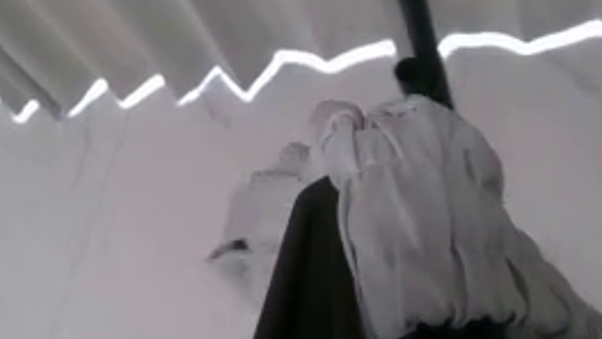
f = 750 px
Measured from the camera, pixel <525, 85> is 145.5 centimeters away.
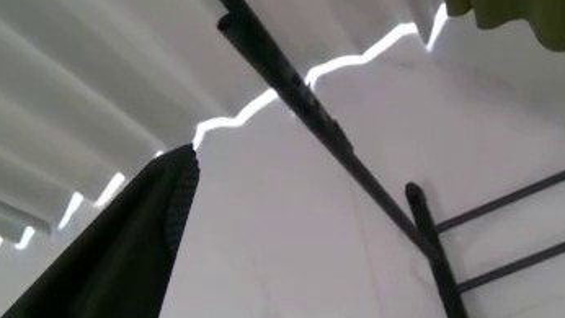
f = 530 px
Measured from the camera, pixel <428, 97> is 131.2 centimeters away.
